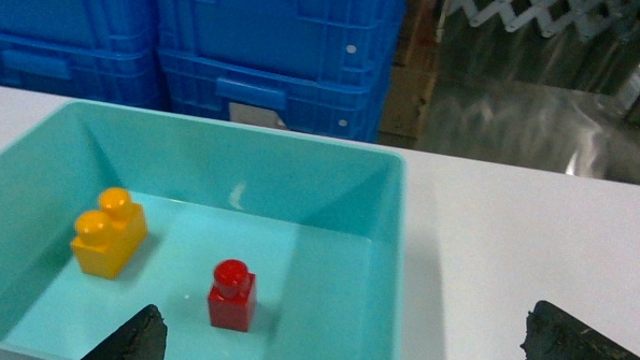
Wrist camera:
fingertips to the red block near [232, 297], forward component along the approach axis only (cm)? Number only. 17.2
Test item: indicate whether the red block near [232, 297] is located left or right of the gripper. left
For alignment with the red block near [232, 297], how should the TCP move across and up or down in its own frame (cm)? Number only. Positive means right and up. -6.3, -15.0
